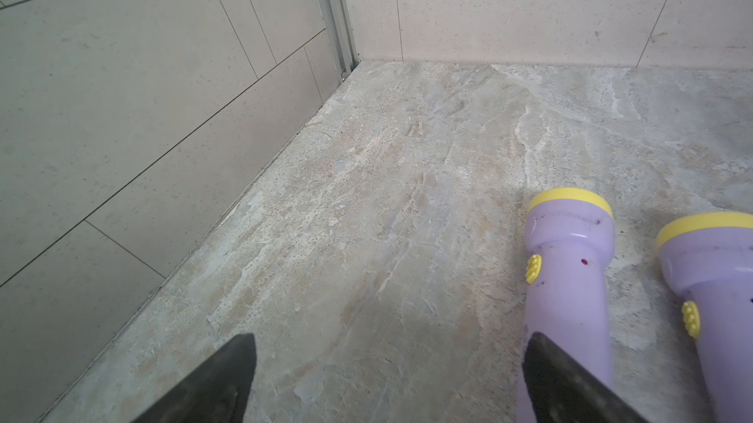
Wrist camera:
Are the gripper fingertips closer than 5 centimeters to the end flashlight located at column 566, row 289?
No.
Do you need to move left to be aligned with the bumpy yellow button located at column 533, row 268?
No.
Along the direction of approach, how far does the bumpy yellow button located at column 533, row 268 lie ahead of the tips? [cm]
5.7 centimeters.
